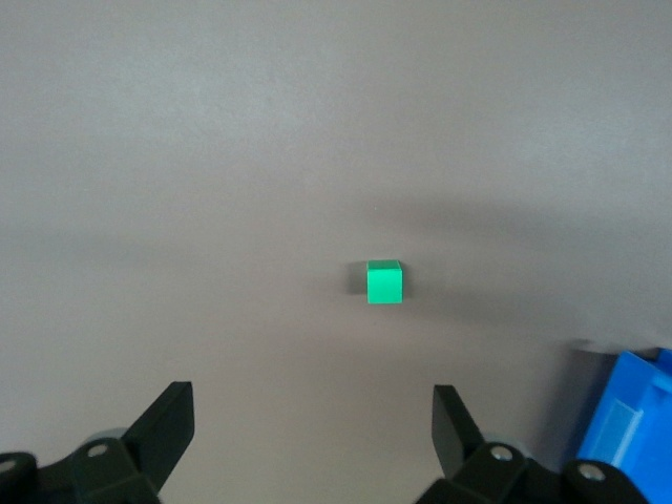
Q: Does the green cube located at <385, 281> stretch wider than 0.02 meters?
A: yes
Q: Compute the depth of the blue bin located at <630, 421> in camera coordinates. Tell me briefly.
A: Roughly 0.397 meters from the viewpoint.
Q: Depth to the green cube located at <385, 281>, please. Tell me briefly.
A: It's roughly 0.396 meters from the lens.
